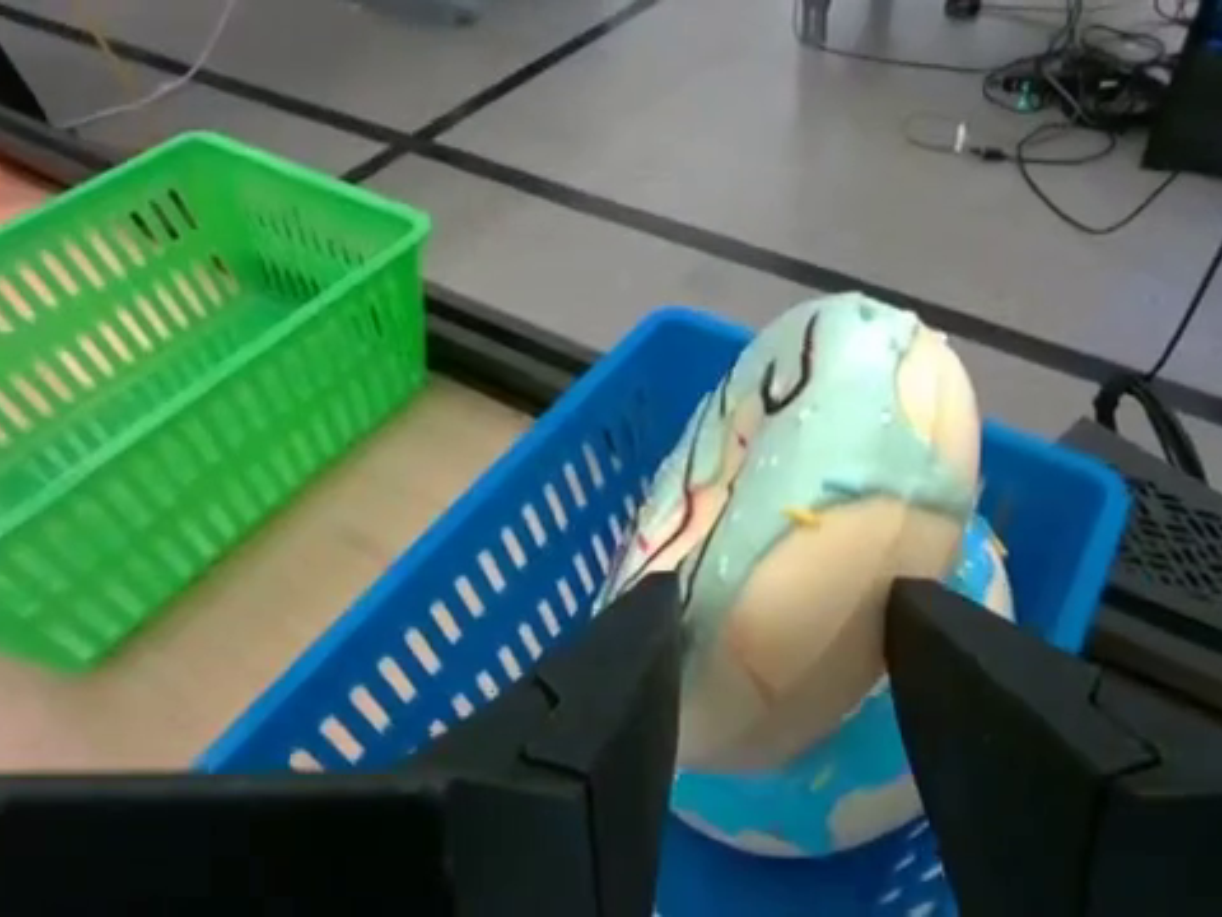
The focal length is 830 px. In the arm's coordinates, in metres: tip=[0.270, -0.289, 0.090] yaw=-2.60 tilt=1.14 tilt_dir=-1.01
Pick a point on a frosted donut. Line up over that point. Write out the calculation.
Frosted donut: pixel (821, 523)
Where the gripper would land: (780, 605)
Error right in the image: about 0.004 m
Error up in the image: about 0.000 m
Image right, in the arm's axes = (cos(yaw), sin(yaw)) = (cos(-2.60), sin(-2.60)) = (-0.857, -0.516)
Image up, in the arm's axes = (-sin(yaw), cos(yaw)) = (0.516, -0.857)
Move = error right * image right + error up * image up = 0.004 * (-0.857, -0.516) + 0.000 * (0.516, -0.857) = (-0.003, -0.002) m
Target = tip + move = (0.270, -0.289) + (-0.003, -0.002) = (0.267, -0.291) m
Distance to move = sqrt((-0.003)^2 + (-0.002)^2) = 0.004 m
Lined up to begin with (within 0.02 m)? 0.004 < 0.02, so yes
